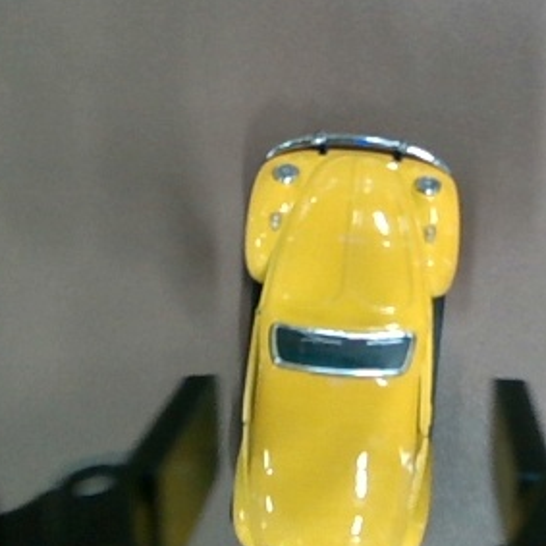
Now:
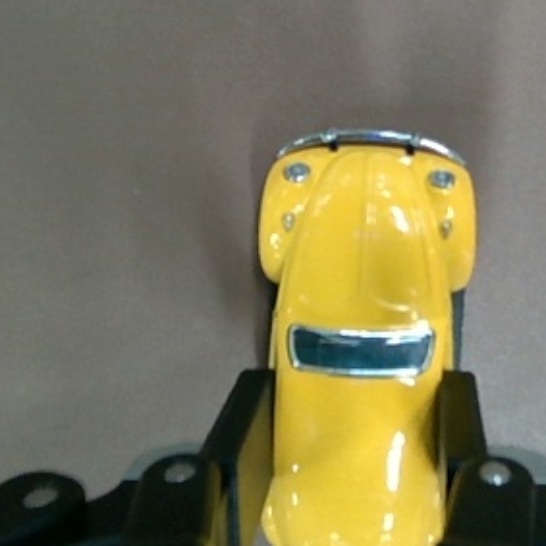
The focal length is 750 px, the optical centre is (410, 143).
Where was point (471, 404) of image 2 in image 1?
on the gripper
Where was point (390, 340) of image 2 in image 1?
moved
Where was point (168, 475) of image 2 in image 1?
on the gripper
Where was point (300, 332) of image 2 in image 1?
moved
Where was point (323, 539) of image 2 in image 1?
moved
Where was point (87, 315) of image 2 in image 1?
out of view
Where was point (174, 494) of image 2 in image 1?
on the gripper
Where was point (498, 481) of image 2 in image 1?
on the gripper
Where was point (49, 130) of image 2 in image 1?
out of view
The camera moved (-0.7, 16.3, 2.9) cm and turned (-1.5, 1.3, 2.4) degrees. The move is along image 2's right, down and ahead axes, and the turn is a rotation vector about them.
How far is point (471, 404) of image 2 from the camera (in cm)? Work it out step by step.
Match in image 1: it moves with the camera, so can't triangulate
Estimated depth ~ 14.2 cm
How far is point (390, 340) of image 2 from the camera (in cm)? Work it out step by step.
Match in image 1: it moved, so can't triangulate
Estimated depth ~ 14.4 cm
